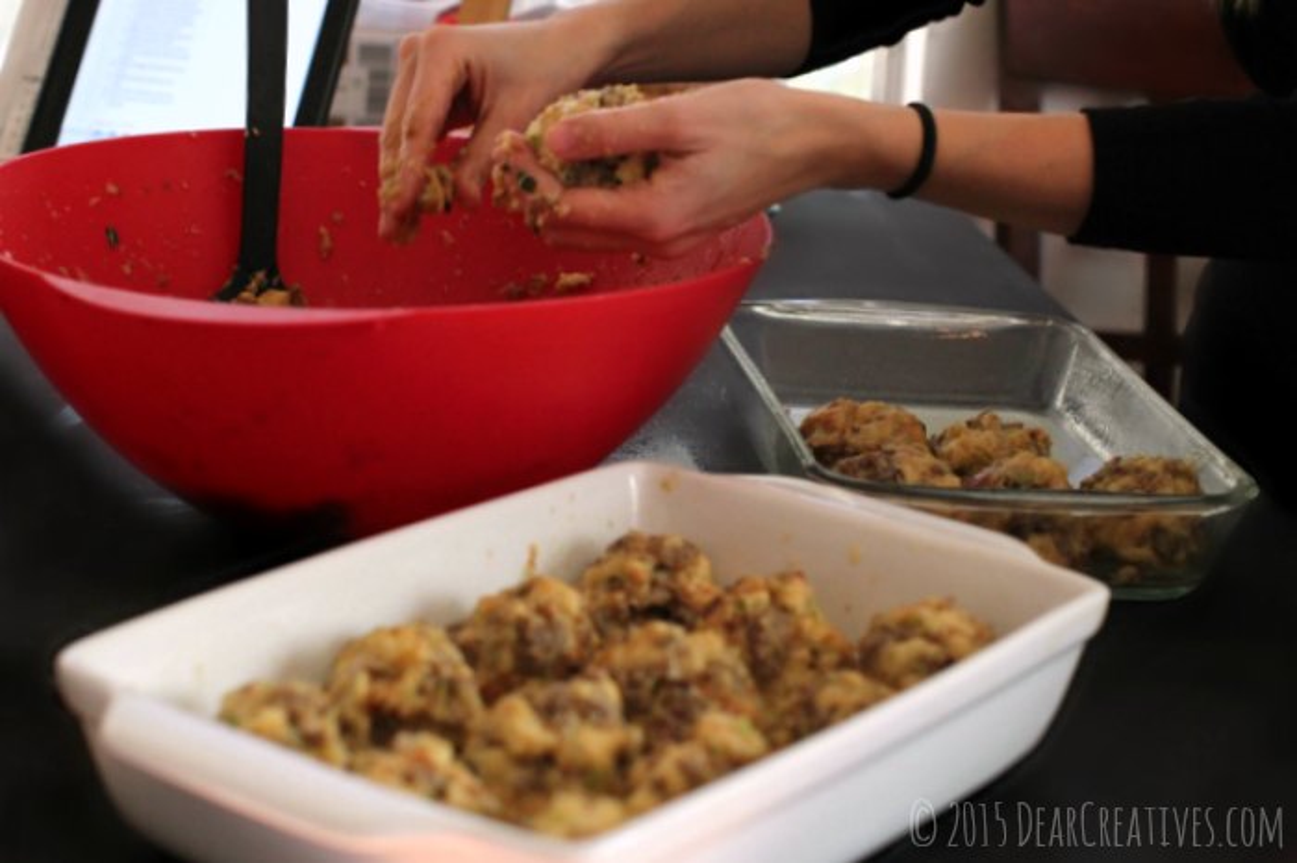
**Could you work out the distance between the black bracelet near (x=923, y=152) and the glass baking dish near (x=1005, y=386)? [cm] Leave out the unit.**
17.9

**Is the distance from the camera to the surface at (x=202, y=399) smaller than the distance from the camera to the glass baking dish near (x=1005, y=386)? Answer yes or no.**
Yes.

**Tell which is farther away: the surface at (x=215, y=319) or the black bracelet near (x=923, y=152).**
black bracelet near (x=923, y=152)

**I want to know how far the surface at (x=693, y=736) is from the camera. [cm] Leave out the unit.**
81.0

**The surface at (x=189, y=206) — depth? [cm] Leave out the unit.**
120.9

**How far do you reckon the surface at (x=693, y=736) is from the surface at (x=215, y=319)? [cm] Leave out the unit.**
25.9

